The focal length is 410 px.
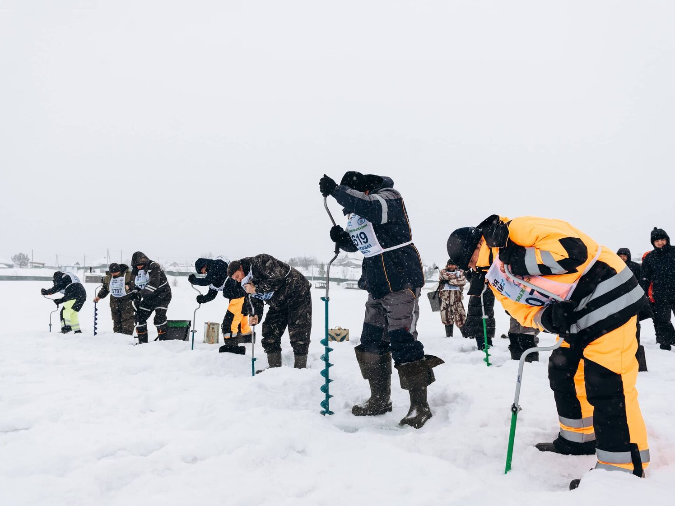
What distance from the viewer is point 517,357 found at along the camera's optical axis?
17.9ft

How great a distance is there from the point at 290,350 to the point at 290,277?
7.92 feet

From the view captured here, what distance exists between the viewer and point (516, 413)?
7.54 ft

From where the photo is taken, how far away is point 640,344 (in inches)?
236

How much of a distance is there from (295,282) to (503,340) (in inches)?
188

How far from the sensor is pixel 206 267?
7535 mm

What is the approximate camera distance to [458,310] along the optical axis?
26.8 feet

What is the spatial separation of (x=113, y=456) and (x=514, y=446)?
239 cm

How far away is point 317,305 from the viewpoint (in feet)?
60.0

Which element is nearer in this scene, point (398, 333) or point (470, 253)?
point (470, 253)

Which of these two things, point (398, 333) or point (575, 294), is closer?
point (575, 294)

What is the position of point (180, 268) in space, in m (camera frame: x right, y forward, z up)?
(-16.94, 44.43, -1.65)

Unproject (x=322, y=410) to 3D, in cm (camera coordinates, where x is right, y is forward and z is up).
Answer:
(-12, 340, -130)

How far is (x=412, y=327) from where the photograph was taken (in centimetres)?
323

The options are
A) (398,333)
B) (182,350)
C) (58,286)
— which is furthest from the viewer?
(58,286)

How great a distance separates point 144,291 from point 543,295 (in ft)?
24.6

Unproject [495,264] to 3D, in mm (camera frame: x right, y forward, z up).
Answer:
(921, 2391, -65)

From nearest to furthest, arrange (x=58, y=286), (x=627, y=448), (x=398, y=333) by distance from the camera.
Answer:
(x=627, y=448) → (x=398, y=333) → (x=58, y=286)

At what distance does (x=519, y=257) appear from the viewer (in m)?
2.19

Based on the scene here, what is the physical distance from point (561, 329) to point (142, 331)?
7.63m

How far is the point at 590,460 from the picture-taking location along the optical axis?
2423 millimetres

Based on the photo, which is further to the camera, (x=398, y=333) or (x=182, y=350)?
(x=182, y=350)

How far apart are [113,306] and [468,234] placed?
927 cm
